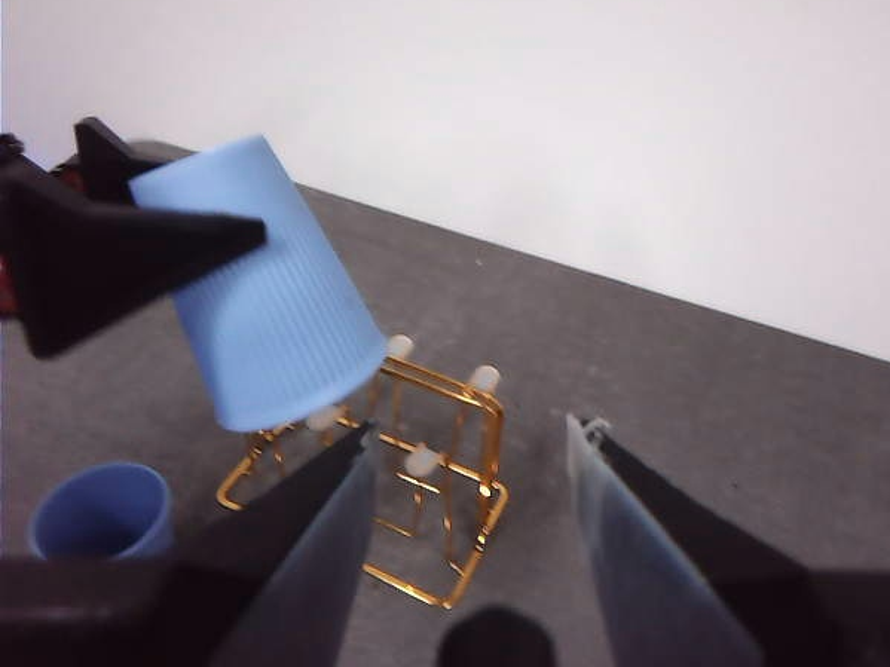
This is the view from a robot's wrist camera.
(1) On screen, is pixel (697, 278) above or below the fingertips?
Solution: above
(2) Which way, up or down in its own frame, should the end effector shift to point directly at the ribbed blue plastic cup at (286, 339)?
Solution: down
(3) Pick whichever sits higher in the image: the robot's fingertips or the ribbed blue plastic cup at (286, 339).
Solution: the ribbed blue plastic cup at (286, 339)
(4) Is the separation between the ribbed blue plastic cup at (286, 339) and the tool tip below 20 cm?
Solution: yep
